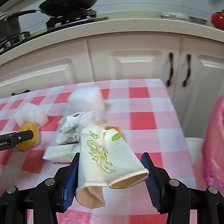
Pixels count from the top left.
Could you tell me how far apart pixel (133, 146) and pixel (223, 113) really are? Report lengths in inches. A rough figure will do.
Estimated: 7 in.
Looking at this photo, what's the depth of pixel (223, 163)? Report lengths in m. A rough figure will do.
That's 0.15 m.
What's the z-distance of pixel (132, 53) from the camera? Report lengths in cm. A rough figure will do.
Close to 41 cm.
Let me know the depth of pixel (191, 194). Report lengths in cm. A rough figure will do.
6 cm or so.
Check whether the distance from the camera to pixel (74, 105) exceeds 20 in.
no
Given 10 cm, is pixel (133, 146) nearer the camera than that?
no
